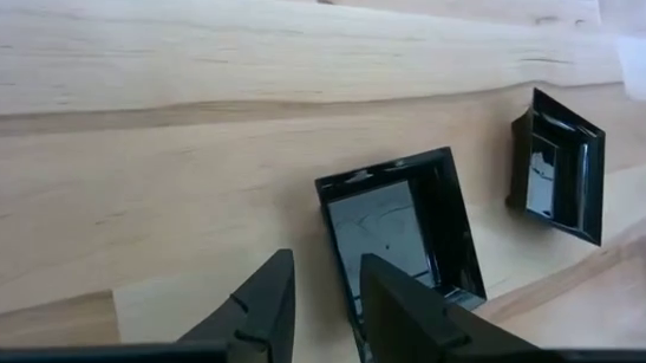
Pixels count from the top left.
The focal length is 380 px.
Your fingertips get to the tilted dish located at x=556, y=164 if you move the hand 0.126 m to the right, 0.006 m up and 0.099 m forward.
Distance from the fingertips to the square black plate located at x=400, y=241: 0.049 m.
